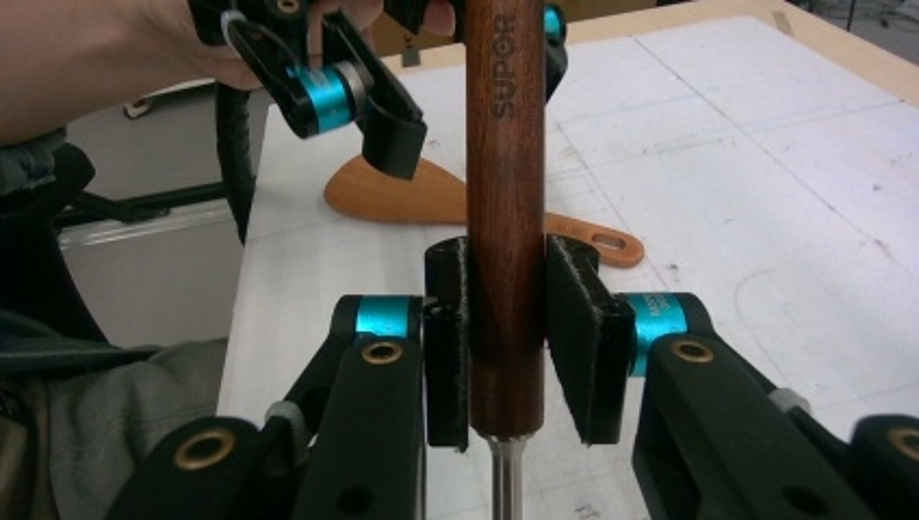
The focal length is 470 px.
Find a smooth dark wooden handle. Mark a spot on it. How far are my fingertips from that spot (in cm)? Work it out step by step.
Where the fingertips would meet: pixel (497, 293), depth ≈ 11.2 cm
Smooth dark wooden handle: pixel (506, 37), depth ≈ 9.0 cm
Ahead = object depth − fingertip depth = 9.0 − 11.2 = -2.2 cm
Right of the fingertips ≈ 0.0 cm
Down from the fingertips ≈ -5.1 cm
Total distance = √(ahead² + right² + down²) = √((-2.2)² + 0.0² + (-5.1)²) = 5.6 cm
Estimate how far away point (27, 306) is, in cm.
39.6
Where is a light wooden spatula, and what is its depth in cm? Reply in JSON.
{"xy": [369, 196], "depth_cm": 33.5}
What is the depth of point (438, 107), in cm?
42.2
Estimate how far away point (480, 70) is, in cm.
9.2
